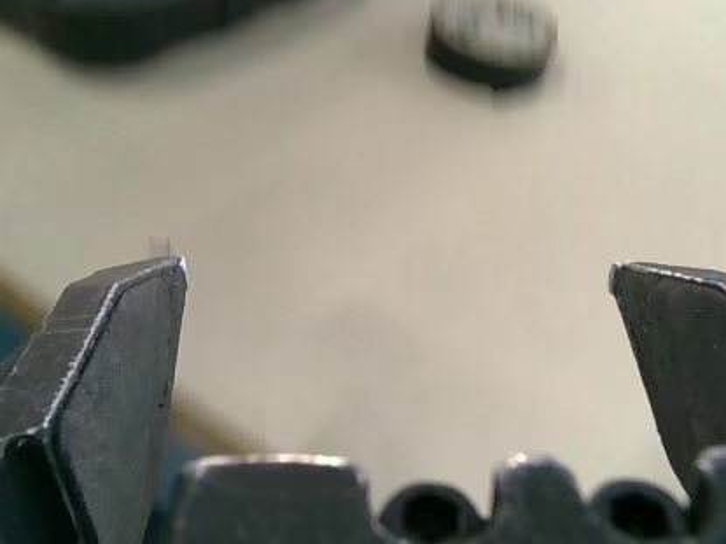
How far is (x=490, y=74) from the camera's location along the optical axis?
9.61 inches

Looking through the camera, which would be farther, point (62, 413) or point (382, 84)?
point (382, 84)

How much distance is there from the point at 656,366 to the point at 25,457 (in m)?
0.077

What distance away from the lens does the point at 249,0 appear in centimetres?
25.6

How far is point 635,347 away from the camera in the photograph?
0.330 feet

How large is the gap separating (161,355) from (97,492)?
27 mm

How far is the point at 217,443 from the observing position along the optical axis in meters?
0.142

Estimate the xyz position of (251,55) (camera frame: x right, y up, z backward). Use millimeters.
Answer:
(-41, 79, -249)

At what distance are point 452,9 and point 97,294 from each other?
0.700 feet

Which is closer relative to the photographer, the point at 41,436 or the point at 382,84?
the point at 41,436

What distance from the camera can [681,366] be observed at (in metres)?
0.086

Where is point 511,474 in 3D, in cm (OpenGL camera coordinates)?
(1.3, -1.7, -5.9)

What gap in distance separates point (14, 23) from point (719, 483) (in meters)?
0.255

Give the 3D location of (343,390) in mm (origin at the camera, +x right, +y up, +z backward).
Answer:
(-4, -26, -153)

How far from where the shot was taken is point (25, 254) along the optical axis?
17.4cm

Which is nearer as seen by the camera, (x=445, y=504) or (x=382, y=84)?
(x=445, y=504)

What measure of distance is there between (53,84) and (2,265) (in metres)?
0.081

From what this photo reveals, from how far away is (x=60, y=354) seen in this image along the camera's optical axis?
0.214ft

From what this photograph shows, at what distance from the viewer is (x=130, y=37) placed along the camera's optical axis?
0.751ft

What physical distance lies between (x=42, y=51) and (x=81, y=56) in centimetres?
1.7

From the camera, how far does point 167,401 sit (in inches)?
3.52
